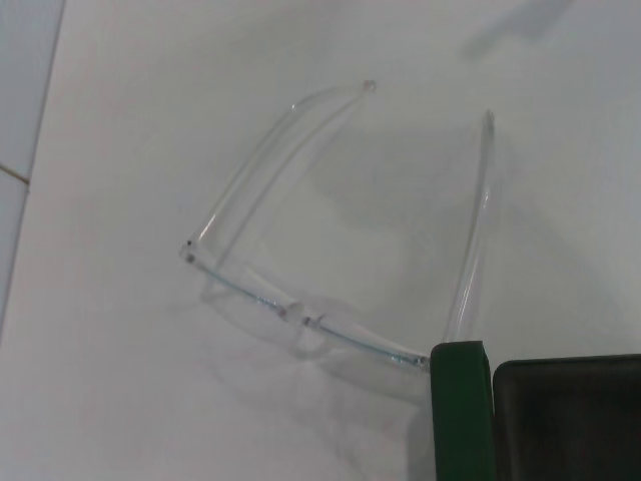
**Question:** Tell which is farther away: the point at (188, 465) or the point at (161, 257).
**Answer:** Between the point at (161, 257) and the point at (188, 465), the one that lies farther from the camera is the point at (161, 257).

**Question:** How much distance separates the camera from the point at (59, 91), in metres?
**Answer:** The z-distance from the camera to the point at (59, 91) is 0.493 meters.

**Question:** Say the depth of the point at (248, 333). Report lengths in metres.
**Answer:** The camera sees the point at (248, 333) at a depth of 0.360 meters.

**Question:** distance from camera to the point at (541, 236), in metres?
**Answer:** Relative to the camera, the point at (541, 236) sits at a depth of 0.318 meters.

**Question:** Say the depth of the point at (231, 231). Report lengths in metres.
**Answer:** From the viewpoint of this photo, the point at (231, 231) is 0.390 meters away.

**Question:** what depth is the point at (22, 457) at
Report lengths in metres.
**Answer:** The distance from the camera to the point at (22, 457) is 0.385 meters.

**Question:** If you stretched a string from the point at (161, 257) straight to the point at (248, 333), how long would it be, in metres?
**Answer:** As the crow flies, the point at (161, 257) to the point at (248, 333) is 0.087 meters.

